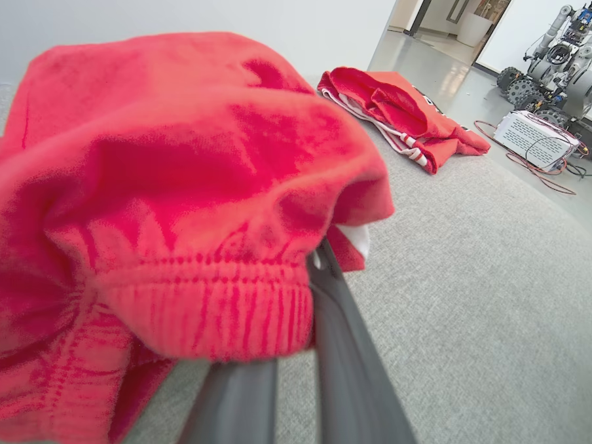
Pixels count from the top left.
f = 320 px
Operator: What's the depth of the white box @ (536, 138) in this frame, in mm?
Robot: 1495
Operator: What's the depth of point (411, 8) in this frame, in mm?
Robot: 3666
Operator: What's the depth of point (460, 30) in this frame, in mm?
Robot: 4141
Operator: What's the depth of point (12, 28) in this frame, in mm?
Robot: 412
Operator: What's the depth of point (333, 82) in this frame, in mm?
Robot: 398
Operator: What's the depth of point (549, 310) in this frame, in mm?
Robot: 247
